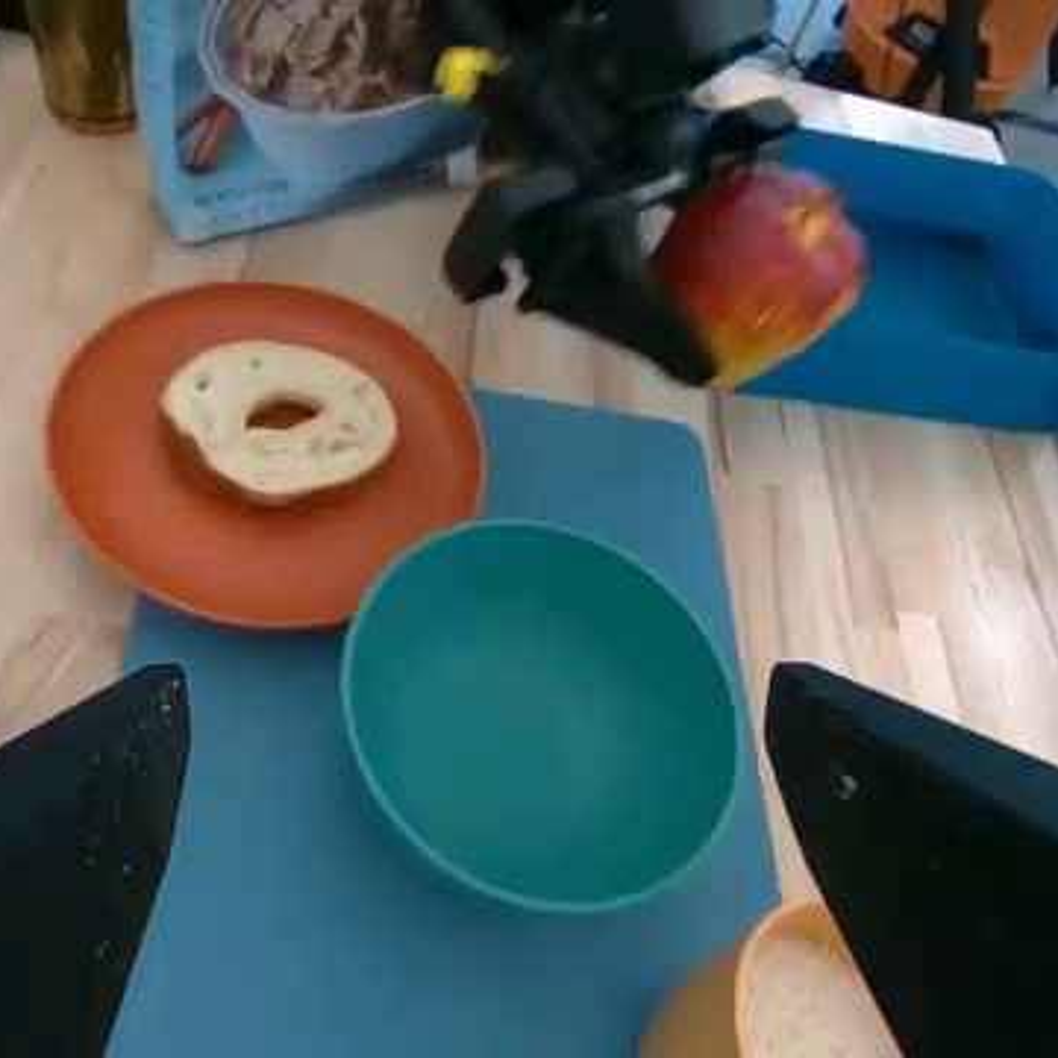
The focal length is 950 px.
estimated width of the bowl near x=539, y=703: 143 mm
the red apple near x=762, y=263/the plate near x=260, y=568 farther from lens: the plate
